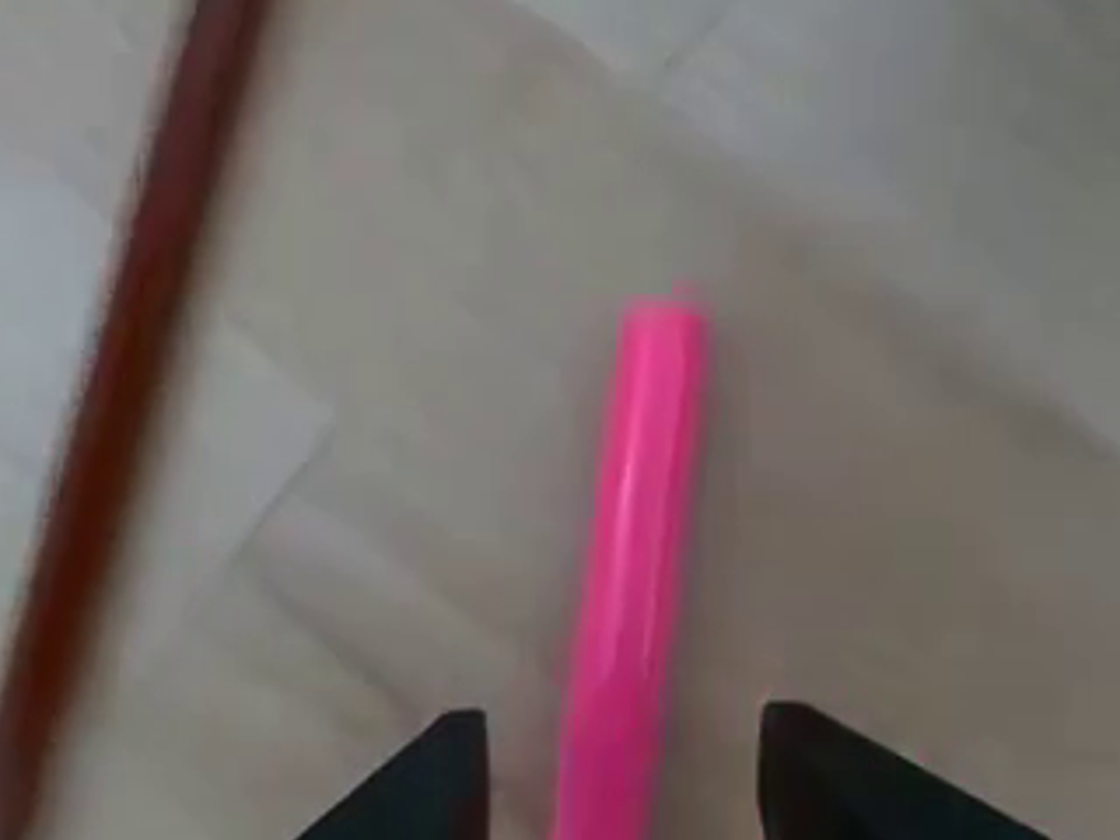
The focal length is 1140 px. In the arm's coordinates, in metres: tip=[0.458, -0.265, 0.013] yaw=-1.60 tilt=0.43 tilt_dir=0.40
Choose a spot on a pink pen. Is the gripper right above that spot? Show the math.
Pink pen: at (607, 635)
Going straight down, the gripper lands at: (631, 724)
Offset right in the image ≈ -0.002 m
Offset up in the image ≈ 0.010 m
Image right, in the arm's axes = (cos(yaw), sin(yaw)) = (cos(-1.60), sin(-1.60)) = (-0.029, -1.000)
Image up, in the arm's axes = (-sin(yaw), cos(yaw)) = (1.000, -0.029)
Move = offset right * image right + offset up * image up = -0.002 * (-0.029, -1.000) + 0.010 * (1.000, -0.029) = (0.010, 0.002) m
New position = tip + move = (0.458, -0.265) + (0.010, 0.002) = (0.468, -0.263) m
Distance to move = sqrt(0.010^2 + 0.002^2) = 0.010 m
Lined up (within 0.02 m)? 0.010 < 0.02, so yes
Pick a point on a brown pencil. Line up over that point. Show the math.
Brown pencil: at (103, 460)
Going straight down, the gripper lands at: (631, 724)
Offset right in the image ≈ -0.067 m
Offset up in the image ≈ 0.031 m
Image right, in the arm's axes = (cos(yaw), sin(yaw)) = (cos(-1.60), sin(-1.60)) = (-0.029, -1.000)
Image up, in the arm's axes = (-sin(yaw), cos(yaw)) = (1.000, -0.029)
Move = offset right * image right + offset up * image up = -0.067 * (-0.029, -1.000) + 0.031 * (1.000, -0.029) = (0.033, 0.066) m
New position = tip + move = (0.458, -0.265) + (0.033, 0.066) = (0.491, -0.199) m
Distance to move = sqrt(0.033^2 + 0.066^2) = 0.074 m
Lined up before the move (within 0.02 m)? 0.074 >= 0.02, so no
